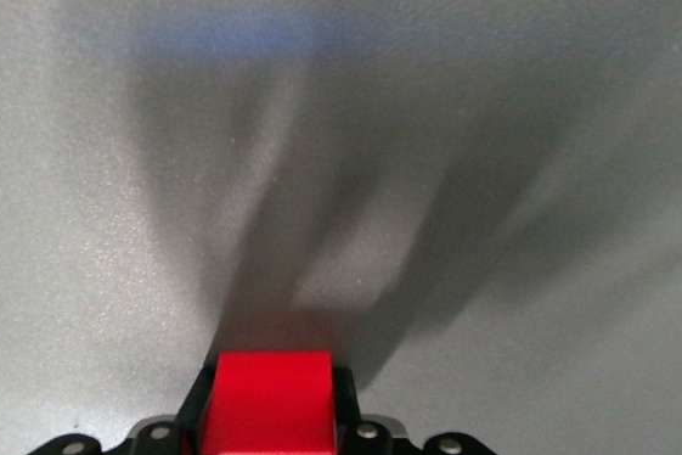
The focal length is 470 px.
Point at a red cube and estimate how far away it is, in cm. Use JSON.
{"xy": [269, 428], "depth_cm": 12.2}
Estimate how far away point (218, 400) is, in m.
0.129
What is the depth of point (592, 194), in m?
0.112
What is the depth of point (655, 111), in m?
0.100
